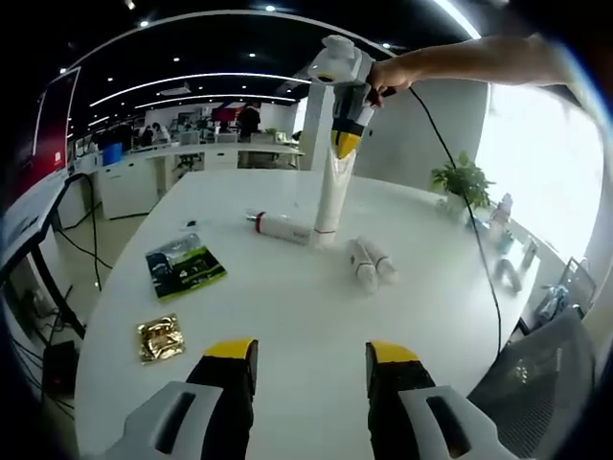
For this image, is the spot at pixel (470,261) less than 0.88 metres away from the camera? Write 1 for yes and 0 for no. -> 1
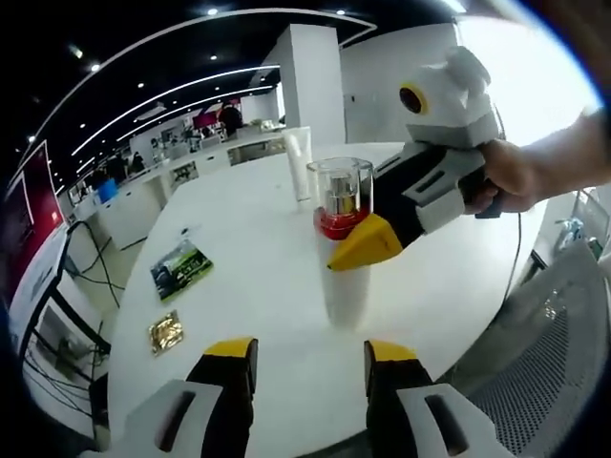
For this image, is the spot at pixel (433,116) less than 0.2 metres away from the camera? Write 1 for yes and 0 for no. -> 1
